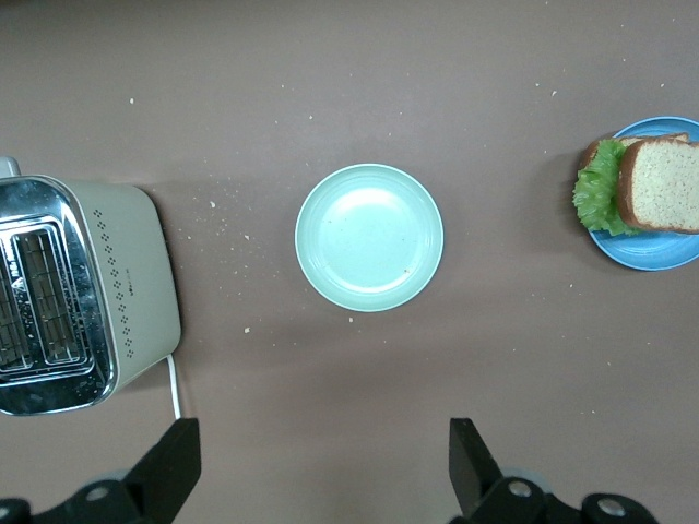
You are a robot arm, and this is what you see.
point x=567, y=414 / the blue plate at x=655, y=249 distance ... 26.2 cm
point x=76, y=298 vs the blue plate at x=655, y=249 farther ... the blue plate at x=655, y=249
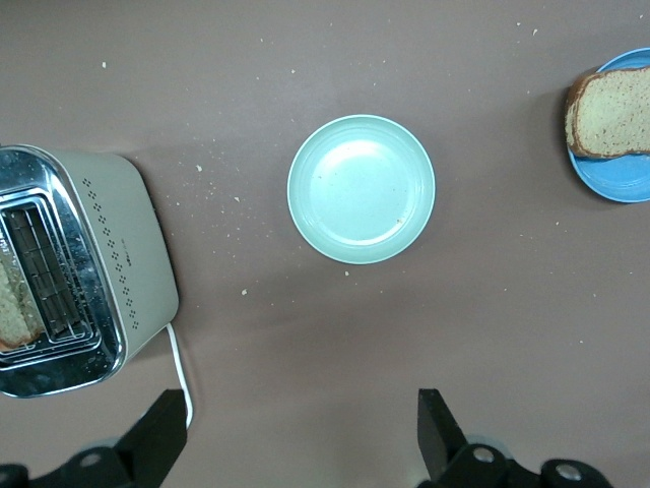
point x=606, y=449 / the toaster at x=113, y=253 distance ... 78.3 cm
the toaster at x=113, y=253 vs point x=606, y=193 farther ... point x=606, y=193
